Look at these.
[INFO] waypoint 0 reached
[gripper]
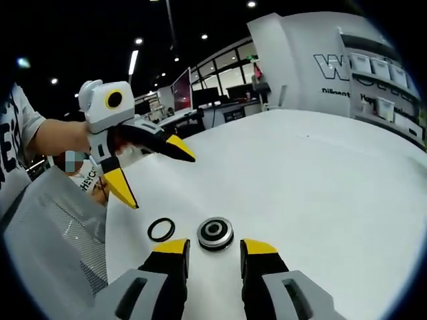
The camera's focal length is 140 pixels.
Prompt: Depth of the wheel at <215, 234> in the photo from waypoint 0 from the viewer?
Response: Roughly 5.7 in

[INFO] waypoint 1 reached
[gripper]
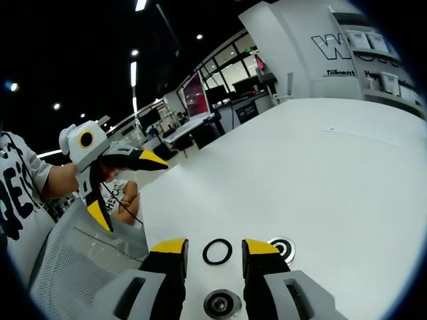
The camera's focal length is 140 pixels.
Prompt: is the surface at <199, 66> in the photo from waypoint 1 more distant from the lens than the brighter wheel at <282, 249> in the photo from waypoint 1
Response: Yes

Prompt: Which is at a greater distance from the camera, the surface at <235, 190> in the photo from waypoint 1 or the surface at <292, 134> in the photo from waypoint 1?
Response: The surface at <292, 134> in the photo from waypoint 1

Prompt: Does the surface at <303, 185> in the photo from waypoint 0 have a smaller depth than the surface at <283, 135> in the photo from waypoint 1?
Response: Yes

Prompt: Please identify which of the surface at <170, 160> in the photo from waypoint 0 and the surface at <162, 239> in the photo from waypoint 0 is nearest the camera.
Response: The surface at <162, 239> in the photo from waypoint 0

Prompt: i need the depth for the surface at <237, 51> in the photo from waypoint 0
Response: Roughly 98.5 in

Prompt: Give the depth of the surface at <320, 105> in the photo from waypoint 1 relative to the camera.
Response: Roughly 21.6 in

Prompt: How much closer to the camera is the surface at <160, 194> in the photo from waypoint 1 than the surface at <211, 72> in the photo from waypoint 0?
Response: 115.9 in

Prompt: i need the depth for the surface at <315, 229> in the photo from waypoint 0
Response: Roughly 5.1 in

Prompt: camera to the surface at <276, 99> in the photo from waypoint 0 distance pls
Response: Roughly 74.6 in

